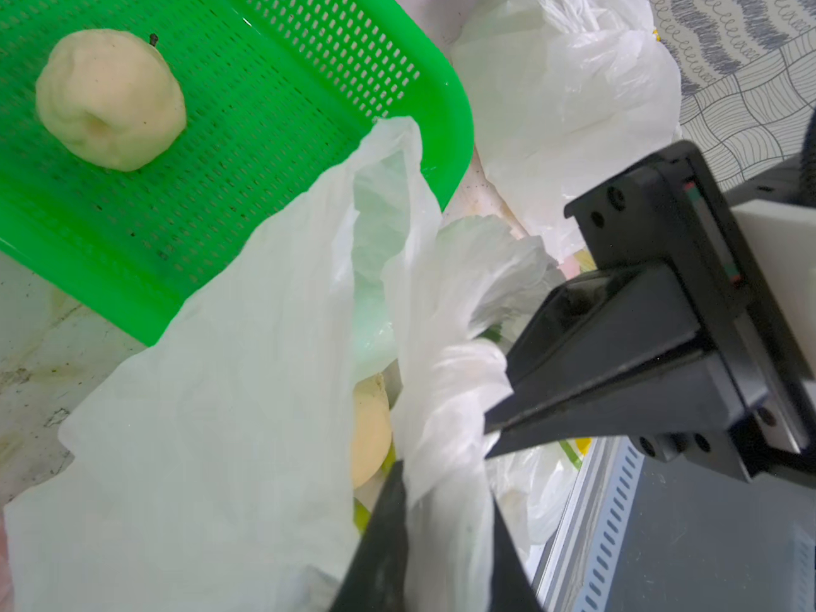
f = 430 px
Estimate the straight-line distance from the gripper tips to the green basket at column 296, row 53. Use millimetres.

351 mm

